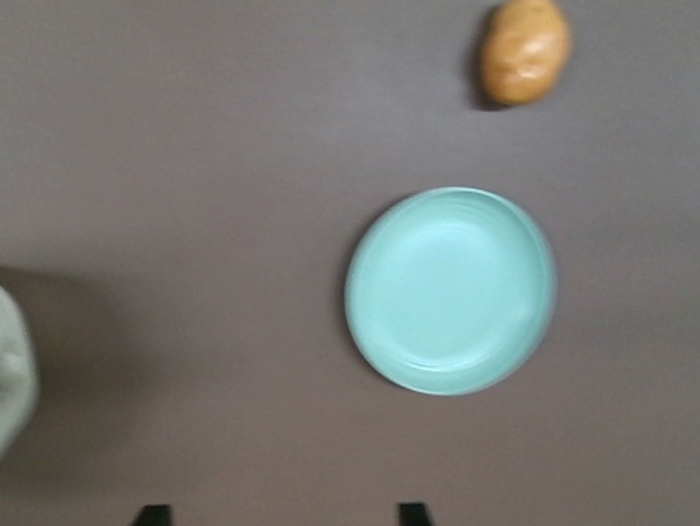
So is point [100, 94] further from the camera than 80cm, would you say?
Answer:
no
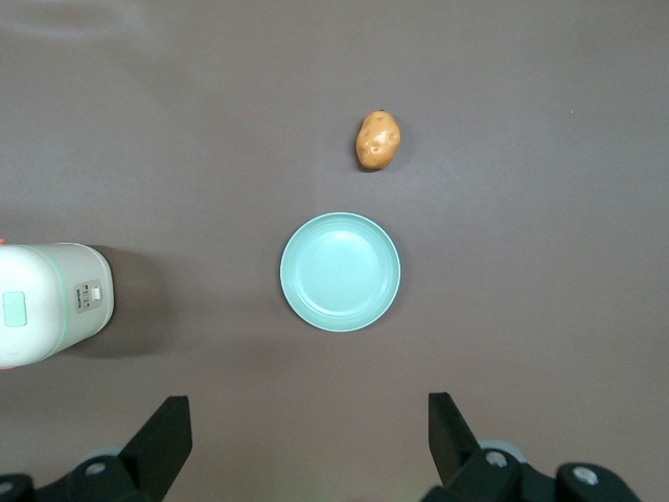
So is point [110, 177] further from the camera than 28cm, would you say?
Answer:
yes
